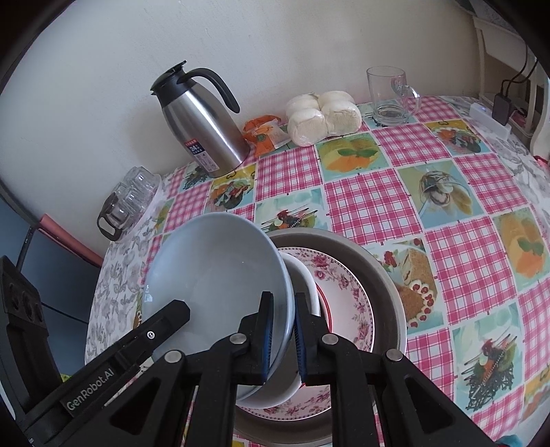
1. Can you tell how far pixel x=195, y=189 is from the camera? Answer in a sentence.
Relative to the camera, pixel x=195, y=189 sits at a depth of 18.9 inches.
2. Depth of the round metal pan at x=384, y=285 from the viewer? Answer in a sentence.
The camera's distance to the round metal pan at x=384, y=285 comes out to 6.7 inches.
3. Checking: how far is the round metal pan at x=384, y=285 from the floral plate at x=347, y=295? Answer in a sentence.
Going straight from the round metal pan at x=384, y=285 to the floral plate at x=347, y=295 covers 1.6 inches.
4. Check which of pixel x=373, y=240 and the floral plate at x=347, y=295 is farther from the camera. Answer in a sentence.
Of pixel x=373, y=240 and the floral plate at x=347, y=295, the more distant from the viewpoint is pixel x=373, y=240.
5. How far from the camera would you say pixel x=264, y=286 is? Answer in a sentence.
The camera is separated from pixel x=264, y=286 by 5.0 inches.
